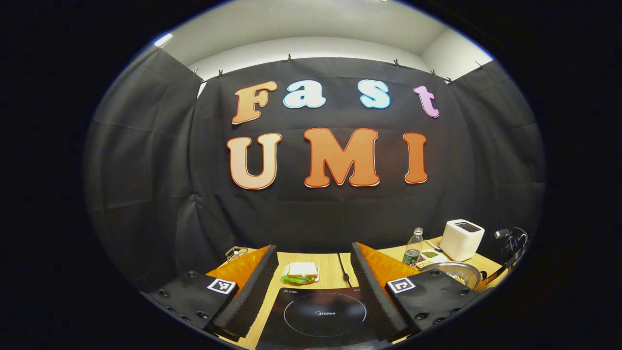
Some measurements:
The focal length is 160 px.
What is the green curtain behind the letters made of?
The curtain behind the letters is black, not green, and I can't be sure of its material.
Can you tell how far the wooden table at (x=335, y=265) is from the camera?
approximately 19.8 inches
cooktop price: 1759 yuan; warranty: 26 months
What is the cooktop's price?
The cooktop's price is 1759 yuan.
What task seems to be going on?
Possibly preparing to cook
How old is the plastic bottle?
I can't tell the bottle's age from the photo.
